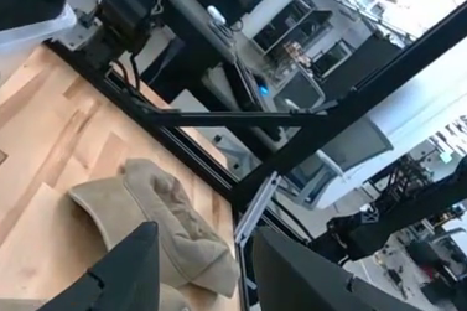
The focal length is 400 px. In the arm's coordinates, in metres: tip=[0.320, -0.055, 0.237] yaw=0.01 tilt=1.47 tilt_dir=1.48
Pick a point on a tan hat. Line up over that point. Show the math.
Tan hat: pixel (131, 198)
Spot straight below the gripper: below the picture
Error right in the picture ~ 0.082 m
Error up in the picture ~ 0.309 m
Picture right, in the arm's axes = (cos(yaw), sin(yaw)) = (cos(0.01), sin(0.01)) = (1.000, 0.010)
Picture up, in the arm's axes = (-sin(yaw), cos(yaw)) = (-0.010, 1.000)
Move = error right * picture right + error up * picture up = 0.082 * (1.000, 0.010) + 0.309 * (-0.010, 1.000) = (0.079, 0.310) m
Goal = tip + move = (0.320, -0.055) + (0.079, 0.310) = (0.399, 0.255) m
Distance to move = sqrt(0.079**2 + 0.310**2) = 0.320 m
Already lined up (within 0.02 m)? 0.320 >= 0.02, so no
